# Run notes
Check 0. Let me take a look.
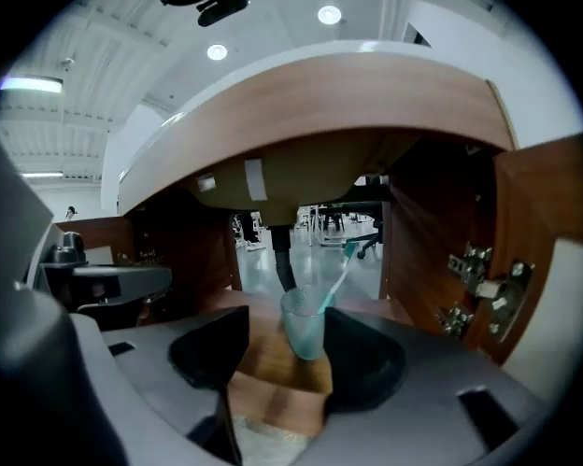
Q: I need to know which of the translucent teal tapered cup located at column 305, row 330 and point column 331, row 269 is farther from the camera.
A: point column 331, row 269
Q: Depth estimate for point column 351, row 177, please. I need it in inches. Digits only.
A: 7.5
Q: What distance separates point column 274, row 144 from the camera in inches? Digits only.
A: 3.2
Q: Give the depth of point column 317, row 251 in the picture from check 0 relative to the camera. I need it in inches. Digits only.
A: 55.7
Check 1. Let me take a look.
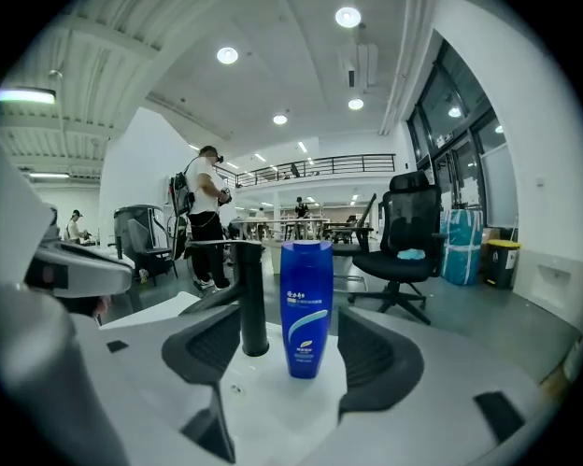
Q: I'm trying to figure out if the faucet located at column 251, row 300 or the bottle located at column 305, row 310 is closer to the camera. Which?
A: bottle
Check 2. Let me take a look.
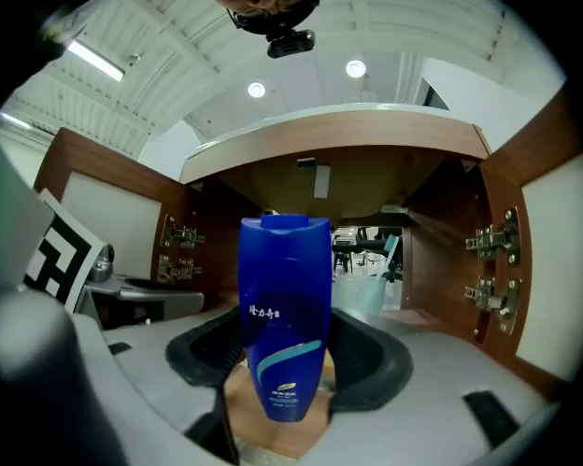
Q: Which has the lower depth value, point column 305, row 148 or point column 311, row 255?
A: point column 311, row 255
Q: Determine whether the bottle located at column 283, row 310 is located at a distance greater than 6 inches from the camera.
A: nope
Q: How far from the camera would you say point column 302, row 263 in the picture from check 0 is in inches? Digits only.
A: 44.2
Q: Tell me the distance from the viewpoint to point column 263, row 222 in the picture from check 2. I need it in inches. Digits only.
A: 2.9
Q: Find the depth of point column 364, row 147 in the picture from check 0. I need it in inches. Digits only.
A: 5.9
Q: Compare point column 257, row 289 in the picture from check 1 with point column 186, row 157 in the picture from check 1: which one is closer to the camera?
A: point column 257, row 289 in the picture from check 1
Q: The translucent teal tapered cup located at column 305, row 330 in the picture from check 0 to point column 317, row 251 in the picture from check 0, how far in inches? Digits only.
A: 50.6
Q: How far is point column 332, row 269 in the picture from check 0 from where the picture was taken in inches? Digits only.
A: 37.1
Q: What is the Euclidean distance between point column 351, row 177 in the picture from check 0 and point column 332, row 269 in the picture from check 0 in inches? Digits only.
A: 33.3
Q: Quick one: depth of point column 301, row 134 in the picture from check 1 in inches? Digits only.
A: 198.5
